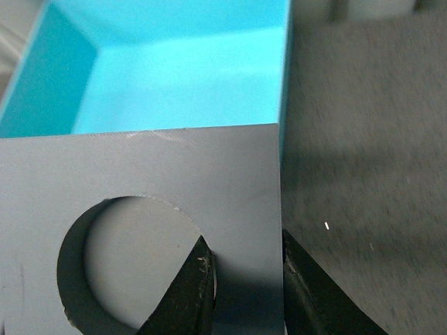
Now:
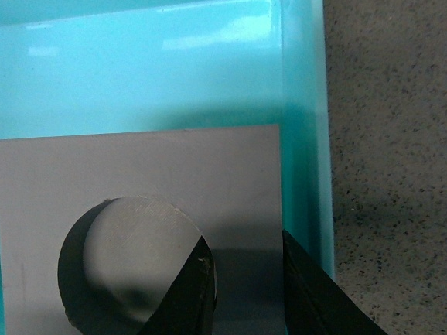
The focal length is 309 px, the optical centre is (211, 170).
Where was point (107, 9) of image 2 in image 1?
[197, 35]
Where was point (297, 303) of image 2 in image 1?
on the gripper
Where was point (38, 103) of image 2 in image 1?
[149, 84]
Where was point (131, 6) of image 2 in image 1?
[210, 34]
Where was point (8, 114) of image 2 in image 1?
[131, 90]
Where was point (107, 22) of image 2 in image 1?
[196, 42]
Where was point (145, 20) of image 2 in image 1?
[218, 41]
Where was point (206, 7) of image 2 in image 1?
[253, 35]
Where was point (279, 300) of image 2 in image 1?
on the gripper
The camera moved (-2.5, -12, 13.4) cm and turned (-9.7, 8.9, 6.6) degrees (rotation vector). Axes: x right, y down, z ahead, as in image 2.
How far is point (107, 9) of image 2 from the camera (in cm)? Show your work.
Same point in image 1: (197, 35)
Lens distortion: small
Without the rotation = (197, 35) rotated by (9.7, -8.9, -6.6) degrees = (124, -32)
Disparity in y = -32 - 9 = -41 px
Pixels from centre = -32 - 170 = -202 px
Depth = (focal length × move down - pixels from centre × move ahead) / disparity = (309 × (-12) - (-202) × 13.4) / (-41) = (-3708 - (-2706.8)) / (-41) = -1001.2 / (-41) = 24.4 cm
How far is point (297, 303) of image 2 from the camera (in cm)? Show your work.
Same point in image 1: it moves with the camera, so can't triangulate
Depth by eye ≈ 7.6 cm
